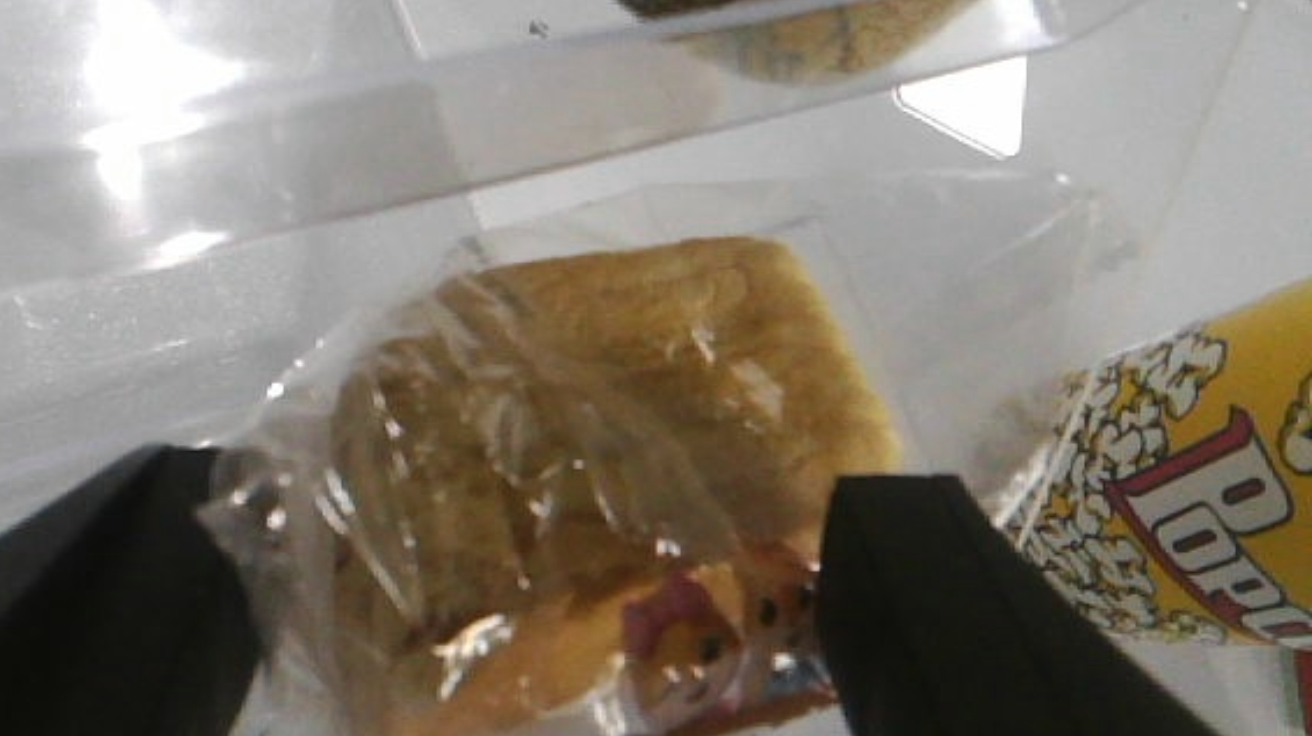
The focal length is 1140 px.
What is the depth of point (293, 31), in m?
0.339
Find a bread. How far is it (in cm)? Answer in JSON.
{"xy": [593, 463], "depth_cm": 11.5}
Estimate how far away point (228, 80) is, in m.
0.324
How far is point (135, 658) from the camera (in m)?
0.081
